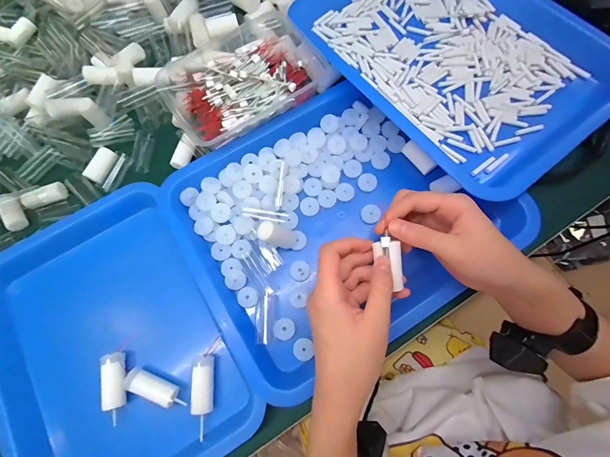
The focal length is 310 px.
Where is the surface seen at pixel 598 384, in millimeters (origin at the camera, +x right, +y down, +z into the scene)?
(296, 158, 313)

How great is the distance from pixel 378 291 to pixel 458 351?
0.29m

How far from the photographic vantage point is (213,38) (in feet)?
1.33

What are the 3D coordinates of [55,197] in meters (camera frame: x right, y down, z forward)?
(-0.289, -0.036, 0.361)

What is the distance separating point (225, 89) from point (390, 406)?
45.8 cm

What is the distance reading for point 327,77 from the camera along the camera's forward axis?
1.242 feet

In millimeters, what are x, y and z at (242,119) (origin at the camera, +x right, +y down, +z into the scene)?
(-70, -122, 348)

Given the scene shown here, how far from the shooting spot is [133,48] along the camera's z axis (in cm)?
38.4

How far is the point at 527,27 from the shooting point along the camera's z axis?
1.255 feet

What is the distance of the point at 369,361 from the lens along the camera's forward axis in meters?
0.23

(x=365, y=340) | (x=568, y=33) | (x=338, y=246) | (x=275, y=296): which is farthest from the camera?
(x=568, y=33)

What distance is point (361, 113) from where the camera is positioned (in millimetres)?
375

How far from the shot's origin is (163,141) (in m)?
0.40

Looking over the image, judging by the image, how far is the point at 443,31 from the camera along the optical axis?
1.266ft

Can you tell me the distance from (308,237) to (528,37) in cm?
36.6

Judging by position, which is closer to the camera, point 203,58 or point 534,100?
point 534,100

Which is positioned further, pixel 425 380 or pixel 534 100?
pixel 425 380

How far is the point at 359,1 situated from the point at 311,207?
28.1cm

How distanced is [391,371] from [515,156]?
32.3cm

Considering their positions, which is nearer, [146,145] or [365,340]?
[365,340]

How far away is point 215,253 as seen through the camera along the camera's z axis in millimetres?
332

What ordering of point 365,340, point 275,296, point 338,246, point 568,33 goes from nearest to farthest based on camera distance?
point 365,340 < point 338,246 < point 275,296 < point 568,33

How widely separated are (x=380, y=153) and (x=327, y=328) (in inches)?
8.68
